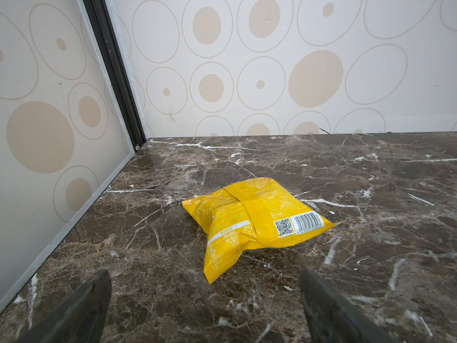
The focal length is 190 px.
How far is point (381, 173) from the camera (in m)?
0.30
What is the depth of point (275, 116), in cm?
46.0
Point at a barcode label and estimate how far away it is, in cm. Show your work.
Location: (308, 222)
Edges: (294, 226), (321, 217)
Span in pixels = sqrt((321 - 294)^2 + (226 - 217)^2) = 28 px
True span: about 2.9 cm
Depth = focal length * true span / span in pixels = 190 * 2.9 / 28 = 19.7 cm
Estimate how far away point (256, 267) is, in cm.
20.7
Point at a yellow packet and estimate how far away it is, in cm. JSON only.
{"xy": [250, 216], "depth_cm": 18.8}
